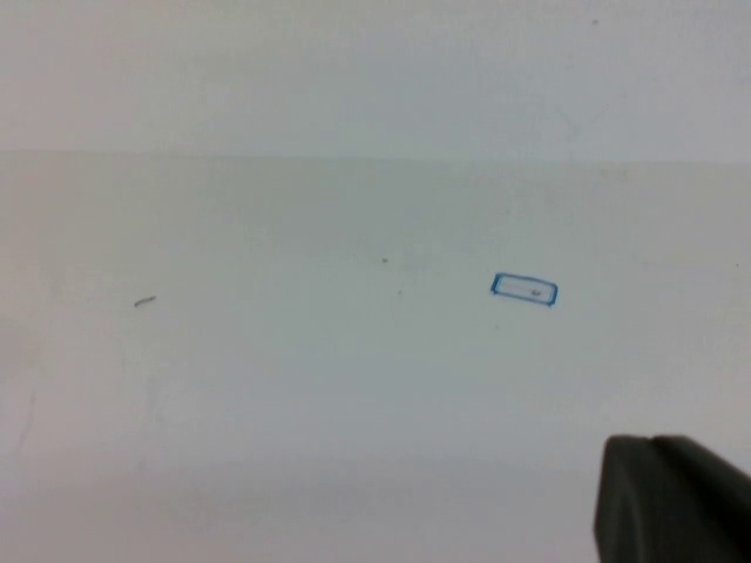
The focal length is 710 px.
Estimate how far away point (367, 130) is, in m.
0.502
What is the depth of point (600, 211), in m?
0.457
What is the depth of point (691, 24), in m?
0.464
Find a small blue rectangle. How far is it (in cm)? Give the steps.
Pixel: (523, 290)
Opposite edges: (493, 281), (557, 296)
Size in the image = √((557 - 493)² + (296 - 281)²) = 66 px
Real size ≈ 3.5 cm
Depth = focal length × real size / size in the image = 710 × 3.5 / 66 = 37.7 cm
